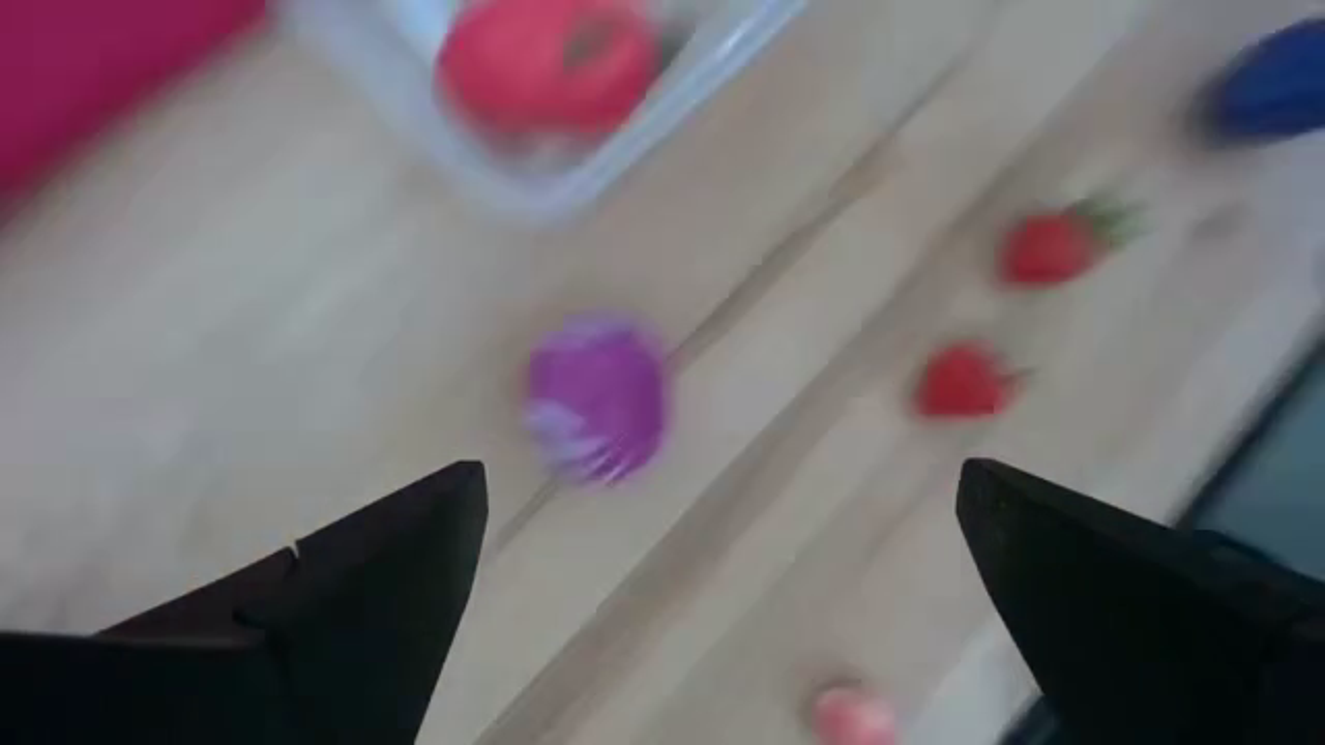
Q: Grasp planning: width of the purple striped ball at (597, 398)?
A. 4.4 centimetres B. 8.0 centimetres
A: A
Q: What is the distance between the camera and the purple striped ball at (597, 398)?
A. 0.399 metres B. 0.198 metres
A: B
